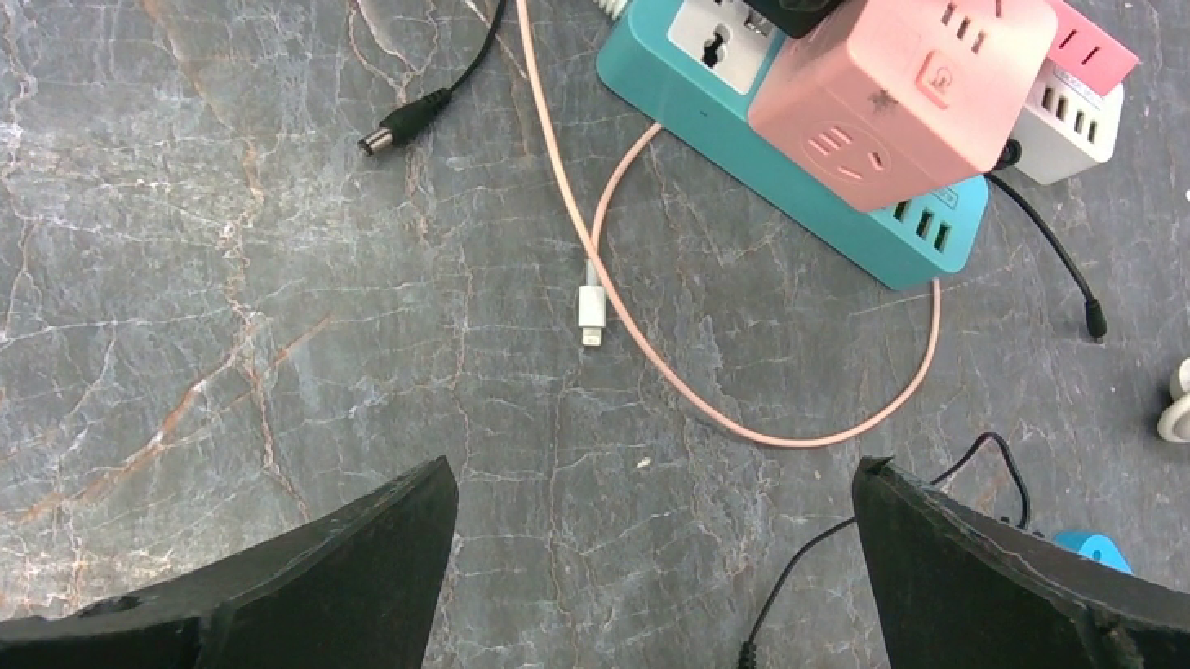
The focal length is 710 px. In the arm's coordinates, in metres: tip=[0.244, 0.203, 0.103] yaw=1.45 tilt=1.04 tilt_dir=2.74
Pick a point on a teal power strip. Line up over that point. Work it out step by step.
Teal power strip: at (906, 243)
Going straight down, the gripper lands at: (533, 467)
Gap right in the picture ≈ 0.132 m
Gap up in the picture ≈ 0.084 m
Picture right, in the arm's axes = (cos(yaw), sin(yaw)) = (cos(1.45), sin(1.45)) = (0.121, 0.993)
Picture up, in the arm's axes = (-sin(yaw), cos(yaw)) = (-0.993, 0.121)
Move = gap right * picture right + gap up * picture up = 0.132 * (0.121, 0.993) + 0.084 * (-0.993, 0.121) = (-0.067, 0.141) m
New position = tip + move = (0.244, 0.203) + (-0.067, 0.141) = (0.177, 0.344) m
Length of the move = sqrt((-0.067)^2 + 0.141^2) = 0.156 m
Lined up before moving (within 0.02 m)? 0.156 >= 0.02, so no
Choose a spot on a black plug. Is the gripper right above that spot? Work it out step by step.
Black plug: at (412, 118)
Going straight down, the gripper lands at: (533, 467)
Gap right in the picture ≈ -0.044 m
Gap up in the picture ≈ 0.110 m
Picture right, in the arm's axes = (cos(yaw), sin(yaw)) = (cos(1.45), sin(1.45)) = (0.121, 0.993)
Picture up, in the arm's axes = (-sin(yaw), cos(yaw)) = (-0.993, 0.121)
Move = gap right * picture right + gap up * picture up = -0.044 * (0.121, 0.993) + 0.110 * (-0.993, 0.121) = (-0.115, -0.030) m
New position = tip + move = (0.244, 0.203) + (-0.115, -0.030) = (0.129, 0.173) m
Length of the move = sqrt((-0.115)^2 + (-0.030)^2) = 0.119 m
Lined up (within 0.02 m)? 0.119 >= 0.02, so no
